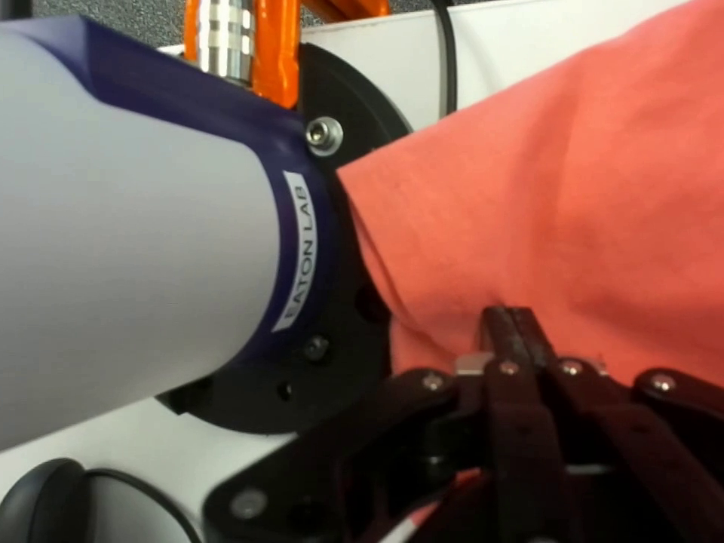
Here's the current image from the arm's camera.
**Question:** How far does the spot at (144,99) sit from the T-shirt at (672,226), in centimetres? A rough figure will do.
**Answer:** 15 cm

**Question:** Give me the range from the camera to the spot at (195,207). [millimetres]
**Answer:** 134 mm

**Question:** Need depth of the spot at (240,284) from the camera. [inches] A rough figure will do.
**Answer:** 6 in

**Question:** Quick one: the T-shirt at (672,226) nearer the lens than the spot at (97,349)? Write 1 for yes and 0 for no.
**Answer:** 0

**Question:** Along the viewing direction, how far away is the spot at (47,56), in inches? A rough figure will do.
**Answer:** 4 in

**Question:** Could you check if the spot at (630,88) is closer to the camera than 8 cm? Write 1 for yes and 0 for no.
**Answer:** 0

